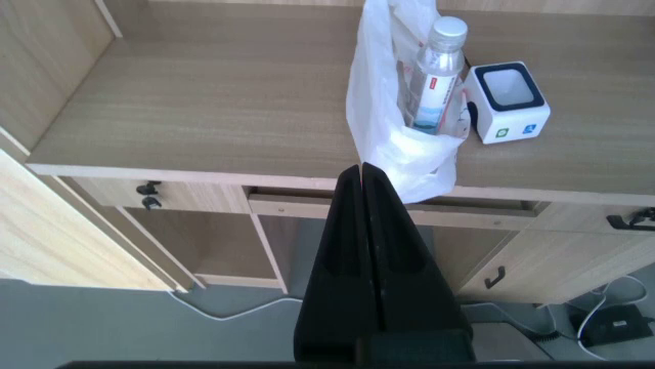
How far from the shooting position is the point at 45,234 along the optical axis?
737mm

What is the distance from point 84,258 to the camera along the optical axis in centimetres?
84.6

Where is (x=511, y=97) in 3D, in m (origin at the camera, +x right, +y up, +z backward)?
(0.276, 0.139, -0.504)

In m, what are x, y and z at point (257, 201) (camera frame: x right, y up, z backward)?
(-0.117, -0.017, -0.585)

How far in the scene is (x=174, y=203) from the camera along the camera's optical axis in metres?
0.60

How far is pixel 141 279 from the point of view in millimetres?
952

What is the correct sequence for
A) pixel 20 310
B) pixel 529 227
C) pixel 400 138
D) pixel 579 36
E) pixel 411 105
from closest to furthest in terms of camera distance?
pixel 400 138, pixel 411 105, pixel 529 227, pixel 579 36, pixel 20 310

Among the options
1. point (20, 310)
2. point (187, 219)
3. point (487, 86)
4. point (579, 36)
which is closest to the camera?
point (487, 86)

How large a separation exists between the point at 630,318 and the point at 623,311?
2.3 centimetres

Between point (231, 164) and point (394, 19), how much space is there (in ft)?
1.24

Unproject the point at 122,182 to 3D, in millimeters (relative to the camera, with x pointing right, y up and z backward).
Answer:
(-331, 14, -554)

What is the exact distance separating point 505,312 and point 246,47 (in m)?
1.05

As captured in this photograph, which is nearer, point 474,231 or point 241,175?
point 241,175

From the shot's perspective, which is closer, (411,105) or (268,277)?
(411,105)

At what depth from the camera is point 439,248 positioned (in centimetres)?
110.3

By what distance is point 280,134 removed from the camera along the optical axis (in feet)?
1.76

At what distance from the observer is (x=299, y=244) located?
47.61 inches

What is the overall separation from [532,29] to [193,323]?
1.19 meters

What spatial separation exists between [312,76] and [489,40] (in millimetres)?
374

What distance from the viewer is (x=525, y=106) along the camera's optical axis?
49.5 centimetres

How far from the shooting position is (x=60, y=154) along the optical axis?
1.703ft

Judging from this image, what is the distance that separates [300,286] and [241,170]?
0.74 meters

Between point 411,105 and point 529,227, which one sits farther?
point 529,227
